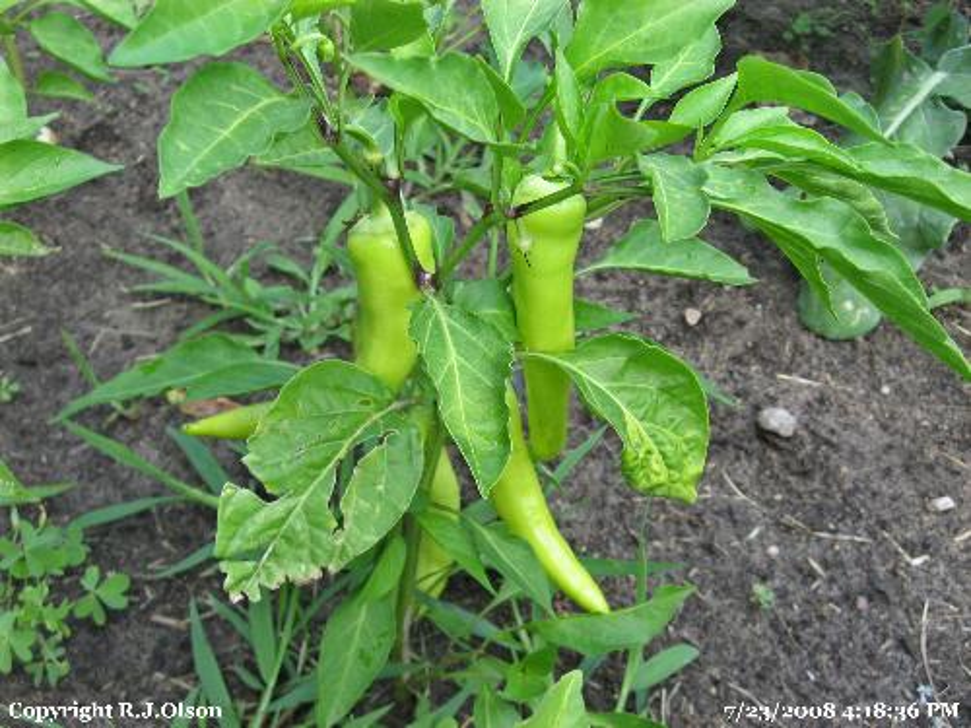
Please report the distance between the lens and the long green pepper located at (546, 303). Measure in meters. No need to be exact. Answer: Around 0.75 meters.
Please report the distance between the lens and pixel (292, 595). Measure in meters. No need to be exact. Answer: Around 0.96 meters.
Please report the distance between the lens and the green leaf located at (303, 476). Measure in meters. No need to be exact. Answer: Around 0.72 meters.
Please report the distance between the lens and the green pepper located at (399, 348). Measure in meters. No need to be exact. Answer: Around 0.77 meters.
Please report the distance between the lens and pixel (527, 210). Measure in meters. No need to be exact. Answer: Around 0.69 meters.
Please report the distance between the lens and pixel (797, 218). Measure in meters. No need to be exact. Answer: Around 0.66 meters.
